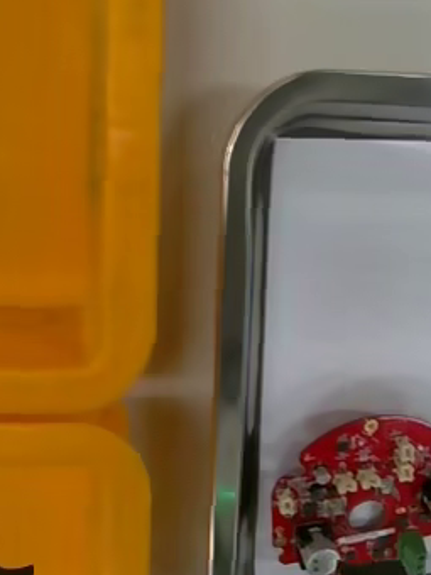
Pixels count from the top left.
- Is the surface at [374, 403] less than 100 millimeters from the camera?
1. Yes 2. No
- 2
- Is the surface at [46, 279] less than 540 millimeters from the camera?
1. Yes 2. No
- 1
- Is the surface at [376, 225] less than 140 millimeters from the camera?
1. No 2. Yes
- 1
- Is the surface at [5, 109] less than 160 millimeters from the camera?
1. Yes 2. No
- 2
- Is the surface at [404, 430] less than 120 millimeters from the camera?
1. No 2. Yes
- 1
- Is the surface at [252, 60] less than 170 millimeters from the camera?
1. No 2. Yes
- 1
